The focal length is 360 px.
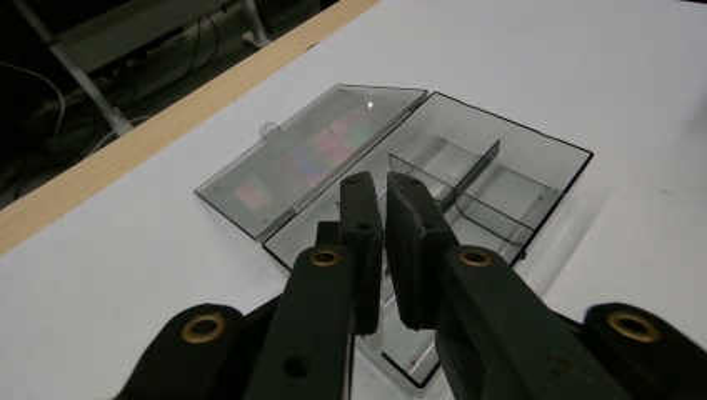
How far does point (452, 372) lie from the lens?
0.074m

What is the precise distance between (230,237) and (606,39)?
16.41 inches

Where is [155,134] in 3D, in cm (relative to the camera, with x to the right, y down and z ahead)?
(-22.6, -7.6, 41.2)

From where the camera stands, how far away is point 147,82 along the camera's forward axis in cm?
156.7

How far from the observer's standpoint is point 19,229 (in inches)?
13.82

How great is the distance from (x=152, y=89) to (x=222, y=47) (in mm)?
367

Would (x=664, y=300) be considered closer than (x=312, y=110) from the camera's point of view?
Yes

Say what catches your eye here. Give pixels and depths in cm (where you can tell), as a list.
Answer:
- lid (312, 159): 32.4 cm
- tray (467, 192)

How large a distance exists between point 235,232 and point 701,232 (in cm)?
32.4

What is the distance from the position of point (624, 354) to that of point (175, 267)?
0.934 ft

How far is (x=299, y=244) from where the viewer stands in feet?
0.883

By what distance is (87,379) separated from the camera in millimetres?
233

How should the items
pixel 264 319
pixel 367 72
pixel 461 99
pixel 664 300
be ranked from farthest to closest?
pixel 367 72, pixel 461 99, pixel 664 300, pixel 264 319

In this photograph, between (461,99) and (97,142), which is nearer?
(461,99)

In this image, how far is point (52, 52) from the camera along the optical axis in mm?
1298

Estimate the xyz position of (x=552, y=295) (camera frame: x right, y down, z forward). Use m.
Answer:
(0.122, 0.059, 0.221)

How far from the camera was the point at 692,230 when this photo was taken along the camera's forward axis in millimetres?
234

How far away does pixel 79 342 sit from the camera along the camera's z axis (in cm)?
24.9
